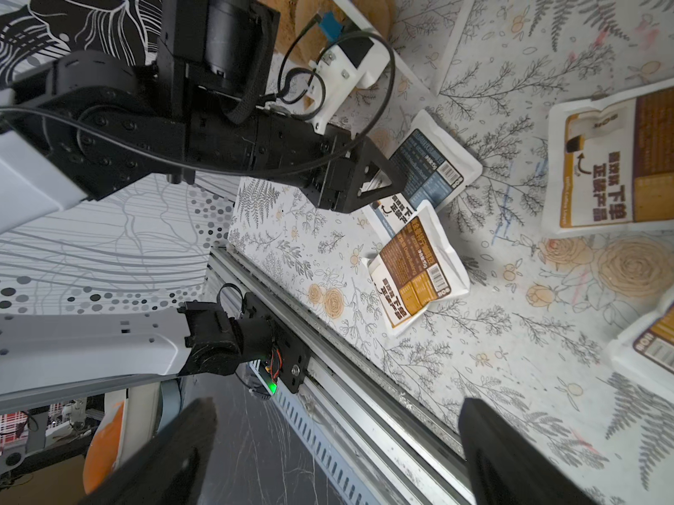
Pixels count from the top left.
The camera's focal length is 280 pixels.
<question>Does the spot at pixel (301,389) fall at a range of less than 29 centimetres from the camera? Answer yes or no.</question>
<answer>No.</answer>
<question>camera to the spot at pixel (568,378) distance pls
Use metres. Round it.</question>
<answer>Roughly 0.21 metres.</answer>
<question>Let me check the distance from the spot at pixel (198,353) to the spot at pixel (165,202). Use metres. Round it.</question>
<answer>Approximately 0.38 metres.</answer>
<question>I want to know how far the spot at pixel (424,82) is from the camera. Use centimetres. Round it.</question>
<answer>Somewhere near 32 centimetres.</answer>
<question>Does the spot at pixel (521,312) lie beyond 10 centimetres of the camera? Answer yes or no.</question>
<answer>Yes.</answer>
